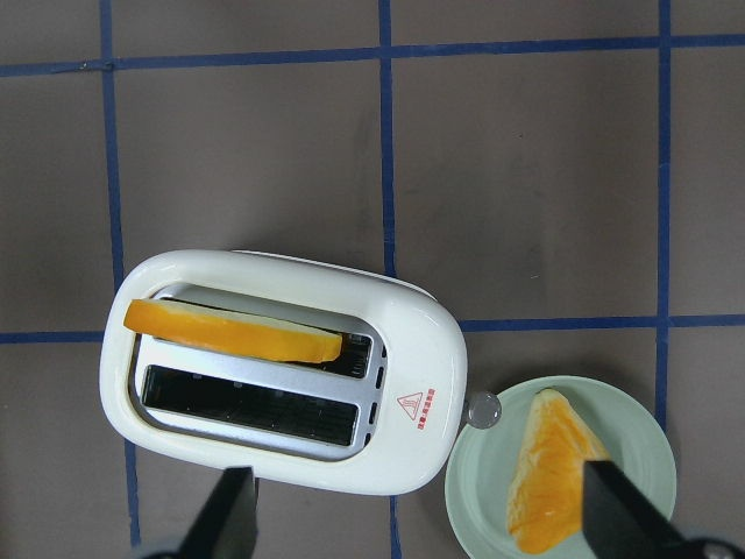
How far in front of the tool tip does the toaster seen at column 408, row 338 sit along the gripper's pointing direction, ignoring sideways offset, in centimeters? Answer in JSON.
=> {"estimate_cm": 16.1}
